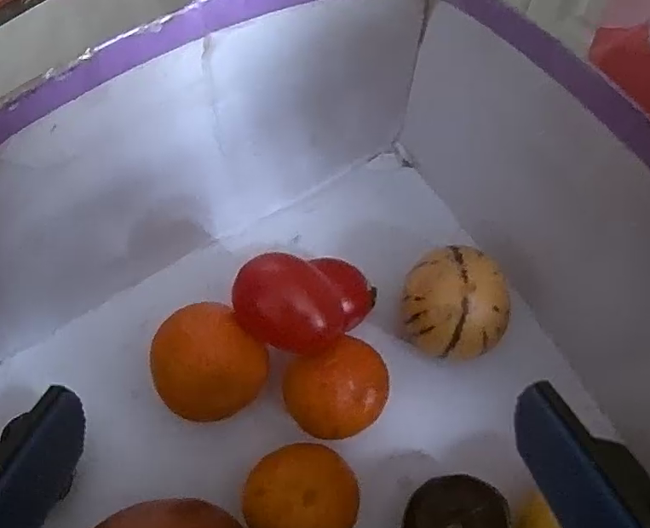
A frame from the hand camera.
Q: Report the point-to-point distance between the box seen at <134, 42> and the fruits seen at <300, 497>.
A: 5.9in
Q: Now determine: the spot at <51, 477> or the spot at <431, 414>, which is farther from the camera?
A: the spot at <431, 414>
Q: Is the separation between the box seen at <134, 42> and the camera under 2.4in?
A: no
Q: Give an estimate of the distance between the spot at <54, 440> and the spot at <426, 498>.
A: 5.2in
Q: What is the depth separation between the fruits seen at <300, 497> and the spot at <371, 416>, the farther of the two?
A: 1.1in
